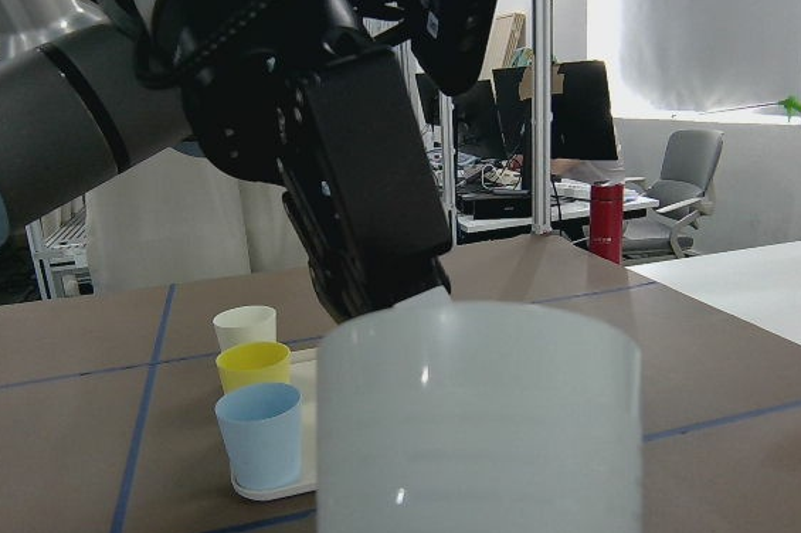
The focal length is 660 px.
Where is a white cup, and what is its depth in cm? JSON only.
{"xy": [478, 485], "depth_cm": 14.1}
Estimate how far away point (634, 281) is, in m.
1.10
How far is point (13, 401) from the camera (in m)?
0.82
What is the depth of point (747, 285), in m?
1.34
